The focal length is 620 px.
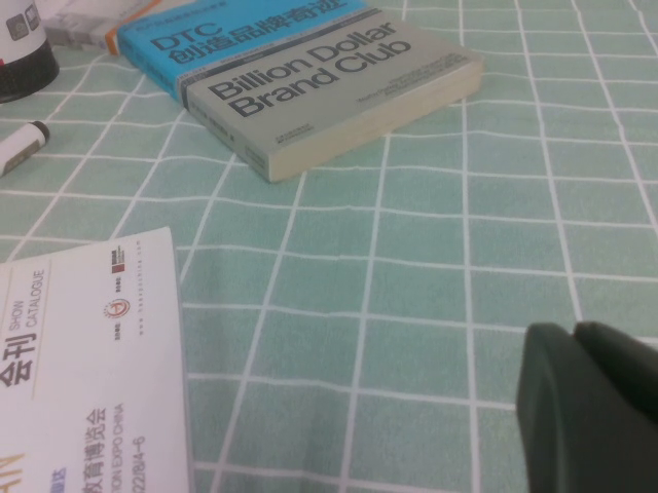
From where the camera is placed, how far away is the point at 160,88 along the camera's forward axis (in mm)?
454

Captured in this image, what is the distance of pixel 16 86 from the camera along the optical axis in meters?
0.45

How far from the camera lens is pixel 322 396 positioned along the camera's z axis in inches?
9.96

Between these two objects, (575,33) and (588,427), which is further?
(575,33)

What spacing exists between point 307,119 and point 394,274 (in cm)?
12.4

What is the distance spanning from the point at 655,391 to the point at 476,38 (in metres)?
0.45

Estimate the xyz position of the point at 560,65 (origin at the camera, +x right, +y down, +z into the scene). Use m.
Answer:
(0.172, -0.136, 0.450)

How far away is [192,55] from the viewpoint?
1.458ft

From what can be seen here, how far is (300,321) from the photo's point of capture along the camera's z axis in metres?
0.28

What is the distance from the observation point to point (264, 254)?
1.044 ft

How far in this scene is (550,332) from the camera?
10.7 centimetres

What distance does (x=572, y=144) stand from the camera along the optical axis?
1.235 feet

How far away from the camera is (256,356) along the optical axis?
0.884 feet

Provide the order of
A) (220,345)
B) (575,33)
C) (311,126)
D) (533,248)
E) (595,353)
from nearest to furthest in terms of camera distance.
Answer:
(595,353)
(220,345)
(533,248)
(311,126)
(575,33)

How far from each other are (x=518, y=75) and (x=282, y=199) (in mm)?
208

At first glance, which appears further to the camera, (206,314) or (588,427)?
(206,314)

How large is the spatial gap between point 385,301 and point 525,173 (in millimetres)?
130

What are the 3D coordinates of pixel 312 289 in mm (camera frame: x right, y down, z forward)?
(-4, 17, 298)

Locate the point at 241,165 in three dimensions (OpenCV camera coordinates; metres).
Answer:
(-0.048, -0.053, 0.378)

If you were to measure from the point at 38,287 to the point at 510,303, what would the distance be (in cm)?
21.8

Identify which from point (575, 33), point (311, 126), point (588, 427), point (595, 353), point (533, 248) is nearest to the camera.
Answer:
point (588, 427)

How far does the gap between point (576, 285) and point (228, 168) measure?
0.674ft

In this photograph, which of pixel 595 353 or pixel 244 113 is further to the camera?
pixel 244 113
